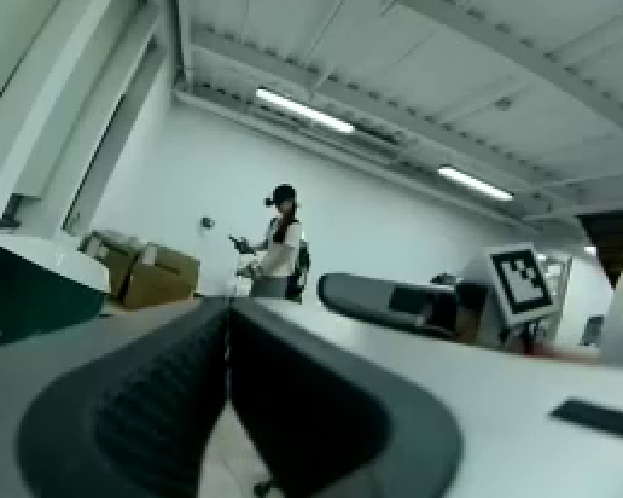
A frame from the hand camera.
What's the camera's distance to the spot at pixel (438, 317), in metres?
0.31 meters
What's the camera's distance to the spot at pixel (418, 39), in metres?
2.45 meters
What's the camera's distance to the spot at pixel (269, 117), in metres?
4.05 meters
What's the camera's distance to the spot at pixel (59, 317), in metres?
1.21 meters
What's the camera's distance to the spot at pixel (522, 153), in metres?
3.94 meters
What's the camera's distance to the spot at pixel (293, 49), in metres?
3.00 meters
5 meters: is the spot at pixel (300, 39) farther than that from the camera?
no
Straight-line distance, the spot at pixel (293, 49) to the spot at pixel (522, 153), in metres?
2.84 meters
